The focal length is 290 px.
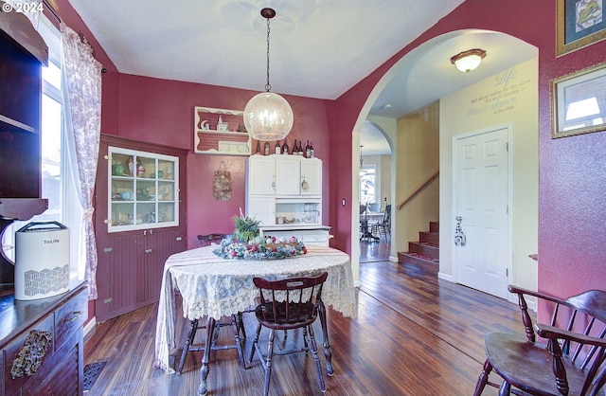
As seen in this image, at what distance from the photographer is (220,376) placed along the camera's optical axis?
206 cm

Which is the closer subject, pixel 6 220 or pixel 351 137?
pixel 6 220

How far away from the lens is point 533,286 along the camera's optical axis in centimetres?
341

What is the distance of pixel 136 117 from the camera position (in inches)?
149

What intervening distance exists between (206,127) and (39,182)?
2.82m

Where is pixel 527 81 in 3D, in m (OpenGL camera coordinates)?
(2.65, 1.38, -3.37)

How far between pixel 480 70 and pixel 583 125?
2593mm

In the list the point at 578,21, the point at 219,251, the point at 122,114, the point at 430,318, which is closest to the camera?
the point at 578,21

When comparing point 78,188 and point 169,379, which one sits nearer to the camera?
point 169,379

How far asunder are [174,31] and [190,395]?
308 centimetres

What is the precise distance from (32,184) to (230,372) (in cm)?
173

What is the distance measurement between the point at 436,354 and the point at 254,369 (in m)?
1.48

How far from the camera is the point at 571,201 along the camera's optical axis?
155 cm

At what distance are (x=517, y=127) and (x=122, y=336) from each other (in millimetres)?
4901

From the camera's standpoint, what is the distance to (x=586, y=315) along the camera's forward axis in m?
1.46

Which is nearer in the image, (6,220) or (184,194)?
(6,220)

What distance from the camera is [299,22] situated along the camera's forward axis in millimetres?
2609

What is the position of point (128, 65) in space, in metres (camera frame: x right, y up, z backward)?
(-2.15, 1.62, -3.51)

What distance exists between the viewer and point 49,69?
91.1 inches

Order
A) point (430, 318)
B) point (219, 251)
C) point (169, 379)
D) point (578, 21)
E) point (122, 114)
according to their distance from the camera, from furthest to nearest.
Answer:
point (122, 114) → point (430, 318) → point (219, 251) → point (169, 379) → point (578, 21)

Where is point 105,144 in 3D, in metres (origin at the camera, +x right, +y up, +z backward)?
(-2.06, 0.56, -2.98)

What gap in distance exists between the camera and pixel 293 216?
449 cm

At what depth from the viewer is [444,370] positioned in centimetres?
213
